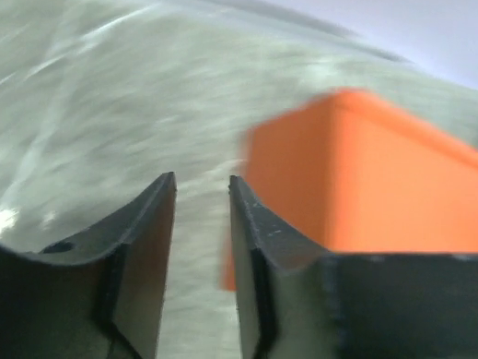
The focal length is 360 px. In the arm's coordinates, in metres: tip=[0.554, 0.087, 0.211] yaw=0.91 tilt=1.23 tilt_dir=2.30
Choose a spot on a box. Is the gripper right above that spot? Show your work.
Box: pixel (383, 185)
Spot straight below the gripper: (110, 218)
Offset right in the picture ≈ 0.167 m
Offset up in the picture ≈ 0.022 m
Picture right, in the arm's axes = (cos(yaw), sin(yaw)) = (cos(0.91), sin(0.91)) = (0.614, 0.790)
Picture up, in the arm's axes = (-sin(yaw), cos(yaw)) = (-0.790, 0.614)
Move = offset right × picture right + offset up × picture up = 0.167 × (0.614, 0.790) + 0.022 × (-0.790, 0.614) = (0.085, 0.145) m
Target = tip + move = (0.554, 0.087) + (0.085, 0.145) = (0.639, 0.232) m
Length of the move = √(0.085² + 0.145²) = 0.168 m
Lined up (within 0.02 m)? 0.168 ≥ 0.02, so no
